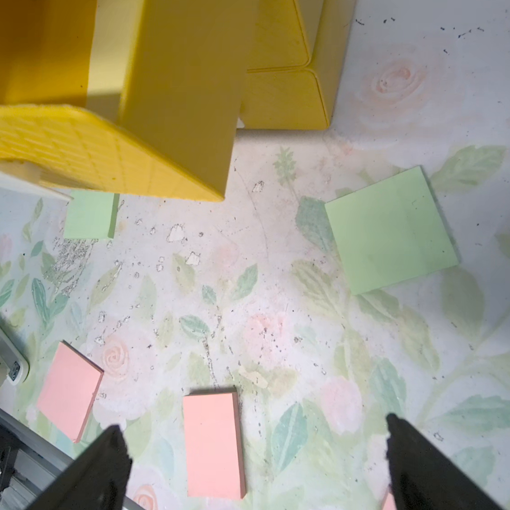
Suppose a haze effect is added that grows stronger toward the bottom of the picture; which of the pale green sticky note at <394, 243> or the salmon pink paper sticky note at <68, 394> looks hazier? Answer: the salmon pink paper sticky note
If paper is unrolled rightward across the image from beyond both, which of the pale green sticky note at <394, 243> or the salmon pink paper sticky note at <68, 394> vanishes under it first? Answer: the salmon pink paper sticky note
If this image were rotated 180 degrees, on which side of the pale green sticky note at <394, 243> would the salmon pink paper sticky note at <68, 394> be, left or right? Answer: right
